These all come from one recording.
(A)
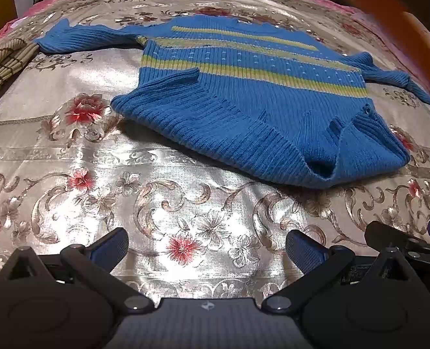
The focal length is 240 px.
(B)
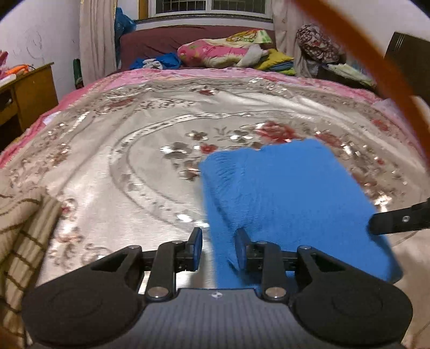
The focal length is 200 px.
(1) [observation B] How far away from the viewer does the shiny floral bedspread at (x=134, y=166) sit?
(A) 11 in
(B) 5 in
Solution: A
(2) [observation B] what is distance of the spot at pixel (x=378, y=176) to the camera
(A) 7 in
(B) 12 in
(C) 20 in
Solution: B
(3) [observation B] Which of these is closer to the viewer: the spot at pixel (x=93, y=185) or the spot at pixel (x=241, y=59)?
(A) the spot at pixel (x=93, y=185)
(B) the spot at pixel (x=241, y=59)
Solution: A
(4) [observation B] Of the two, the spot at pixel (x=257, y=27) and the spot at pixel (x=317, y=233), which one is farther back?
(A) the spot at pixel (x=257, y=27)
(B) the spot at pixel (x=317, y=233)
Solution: A
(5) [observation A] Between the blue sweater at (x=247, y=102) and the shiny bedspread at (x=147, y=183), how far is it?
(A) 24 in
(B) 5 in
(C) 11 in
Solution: B
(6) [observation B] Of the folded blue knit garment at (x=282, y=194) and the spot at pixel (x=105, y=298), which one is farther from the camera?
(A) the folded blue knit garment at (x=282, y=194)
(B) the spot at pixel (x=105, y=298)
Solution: A
